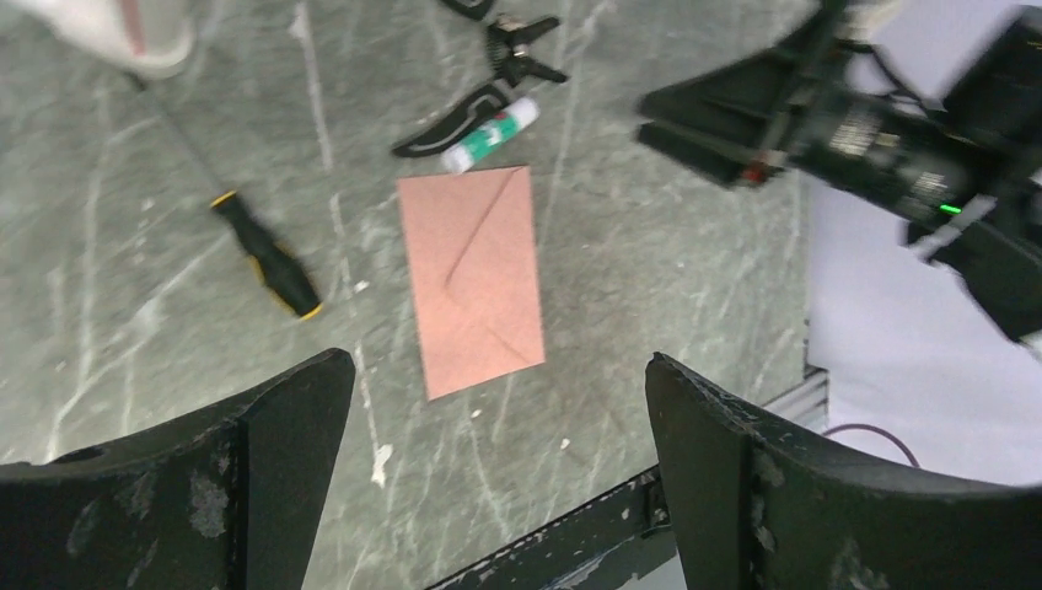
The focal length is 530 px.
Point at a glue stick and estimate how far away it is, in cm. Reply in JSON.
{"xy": [515, 117], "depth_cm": 39.0}
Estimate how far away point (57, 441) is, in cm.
28.0
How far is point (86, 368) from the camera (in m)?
0.28
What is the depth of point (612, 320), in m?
0.51
